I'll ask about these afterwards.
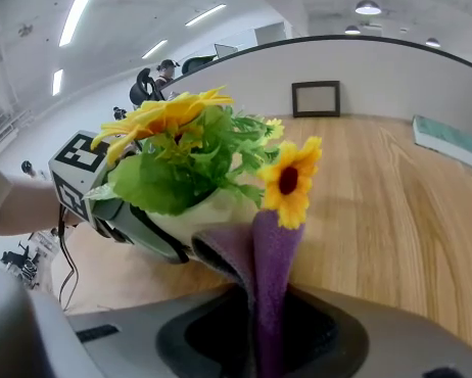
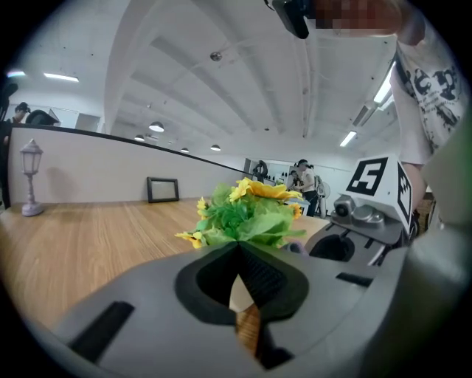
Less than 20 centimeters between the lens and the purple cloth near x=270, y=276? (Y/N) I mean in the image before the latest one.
Y
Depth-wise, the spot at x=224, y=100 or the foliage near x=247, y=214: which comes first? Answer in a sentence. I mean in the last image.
Of the foliage near x=247, y=214 and the spot at x=224, y=100, the one nearer the lens is the foliage near x=247, y=214.
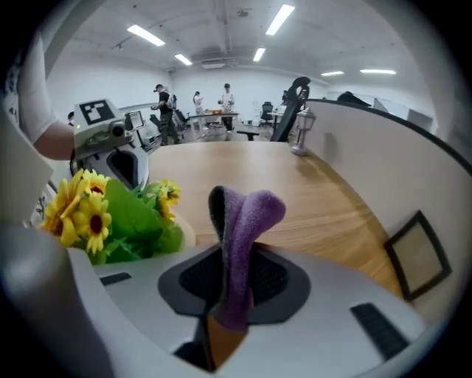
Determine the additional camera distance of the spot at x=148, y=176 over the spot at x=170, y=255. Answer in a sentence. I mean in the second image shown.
The distance from the camera to the spot at x=148, y=176 minus the distance to the spot at x=170, y=255 comes out to 24.7 centimeters.
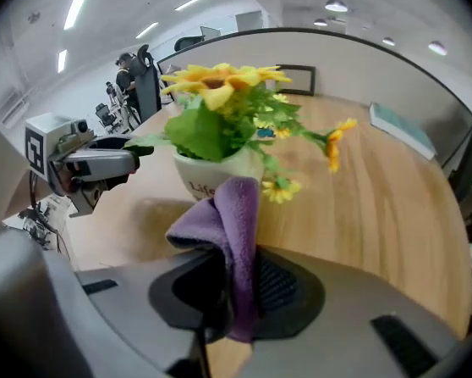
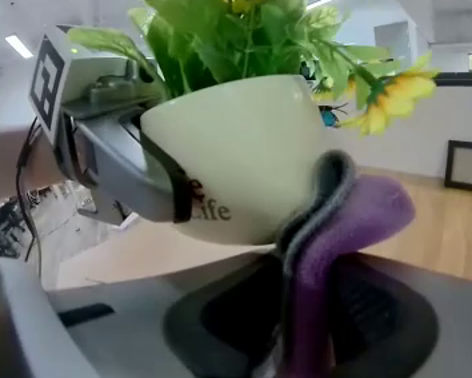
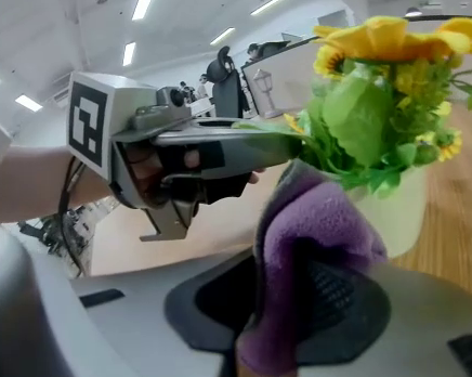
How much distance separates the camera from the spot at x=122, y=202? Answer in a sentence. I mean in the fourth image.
Relative to the camera, the spot at x=122, y=202 sits at a depth of 22.0 centimeters.
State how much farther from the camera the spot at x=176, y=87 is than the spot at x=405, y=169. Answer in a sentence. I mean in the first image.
The depth gap between the spot at x=405, y=169 and the farther spot at x=176, y=87 is 48.8 centimeters.
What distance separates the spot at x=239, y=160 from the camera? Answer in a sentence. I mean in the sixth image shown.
Relative to the camera, the spot at x=239, y=160 sits at a depth of 11.2 centimeters.
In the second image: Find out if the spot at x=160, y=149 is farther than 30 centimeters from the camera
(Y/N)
Y
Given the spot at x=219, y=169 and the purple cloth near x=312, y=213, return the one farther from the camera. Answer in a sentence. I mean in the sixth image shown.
Comparing the purple cloth near x=312, y=213 and the spot at x=219, y=169, the more distant object is the spot at x=219, y=169.
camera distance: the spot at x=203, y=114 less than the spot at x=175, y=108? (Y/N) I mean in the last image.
N
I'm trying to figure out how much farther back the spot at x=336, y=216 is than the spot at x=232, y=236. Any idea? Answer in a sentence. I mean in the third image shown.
Relative to the spot at x=232, y=236, the spot at x=336, y=216 is further back by 10.5 centimeters.
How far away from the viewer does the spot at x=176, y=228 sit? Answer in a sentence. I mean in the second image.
Measured from the camera, the spot at x=176, y=228 is 27.2 centimeters away.
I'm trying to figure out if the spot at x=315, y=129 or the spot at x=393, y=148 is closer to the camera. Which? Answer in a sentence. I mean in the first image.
Of the spot at x=315, y=129 and the spot at x=393, y=148, the camera is closer to the spot at x=393, y=148.
